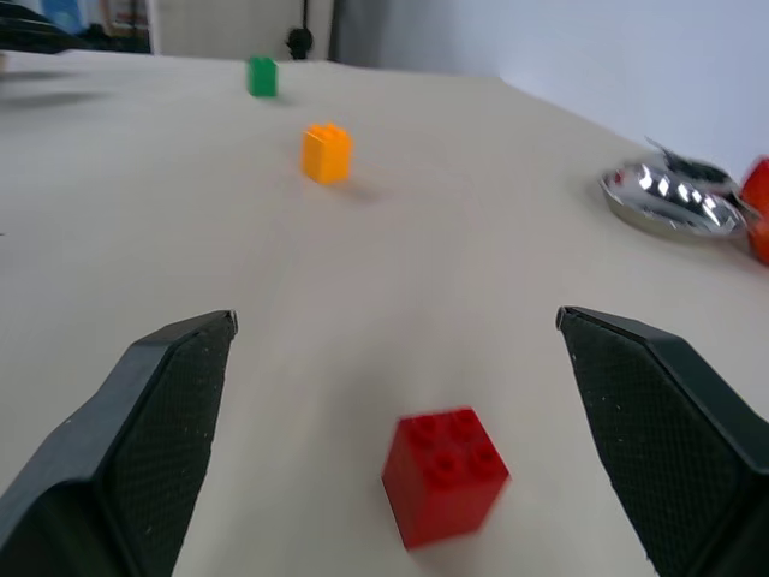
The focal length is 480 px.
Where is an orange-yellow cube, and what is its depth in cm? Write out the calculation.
Position in the image: (327, 149)
Opposite edges: (326, 125), (326, 183)
Size in pixels = 183 - 125 = 58 px
Physical size ~ 4.7 cm
Depth = focal length * physical size / size in pixels = 480 * 4.7 / 58 = 38.9 cm
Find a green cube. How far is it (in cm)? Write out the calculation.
Position in the image: (262, 69)
Opposite edges: (261, 58), (261, 96)
Size in pixels = 96 - 58 = 38 px
Physical size ~ 4.5 cm
Depth = focal length * physical size / size in pixels = 480 * 4.5 / 38 = 56.8 cm
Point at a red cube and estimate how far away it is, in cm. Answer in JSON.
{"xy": [445, 475], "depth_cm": 15.2}
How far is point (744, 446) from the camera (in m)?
0.057
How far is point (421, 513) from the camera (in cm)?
15.5
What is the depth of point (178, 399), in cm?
7.2
